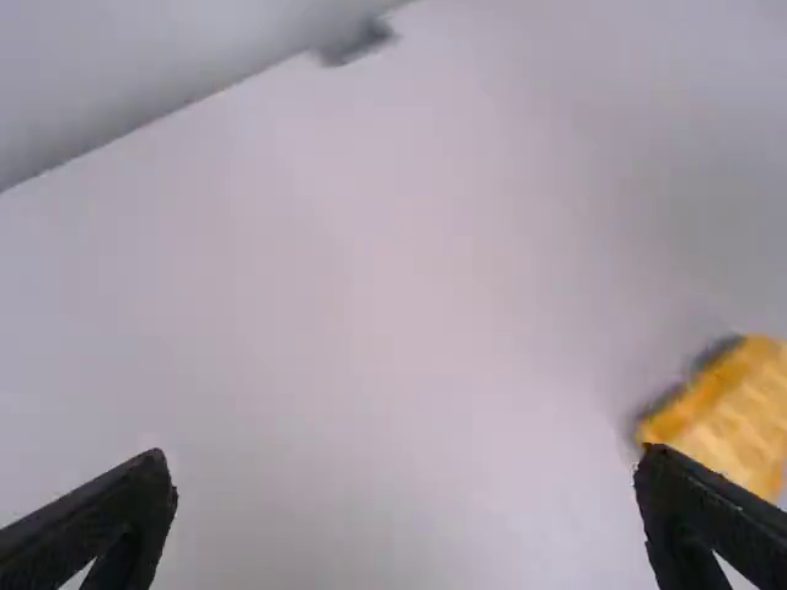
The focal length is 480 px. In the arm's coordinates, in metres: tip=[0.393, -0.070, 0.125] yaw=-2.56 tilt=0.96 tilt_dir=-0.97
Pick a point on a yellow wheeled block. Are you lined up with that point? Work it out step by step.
Yellow wheeled block: at (726, 418)
Going straight down, the gripper lands at: (416, 525)
Gap right in the image ≈ 0.151 m
Gap up in the image ≈ 0.043 m
Image right, in the arm's axes = (cos(yaw), sin(yaw)) = (cos(-2.56), sin(-2.56)) = (-0.836, -0.549)
Image up, in the arm's axes = (-sin(yaw), cos(yaw)) = (0.549, -0.836)
Move = gap right × image right + gap up × image up = 0.151 × (-0.836, -0.549) + 0.043 × (0.549, -0.836) = (-0.103, -0.119) m
Goal = tip + move = (0.393, -0.070) + (-0.103, -0.119) = (0.290, -0.189) m
Length of the move = √((-0.103)² + (-0.119)²) = 0.157 m
Lined up (within 0.02 m)? 0.157 ≥ 0.02, so no
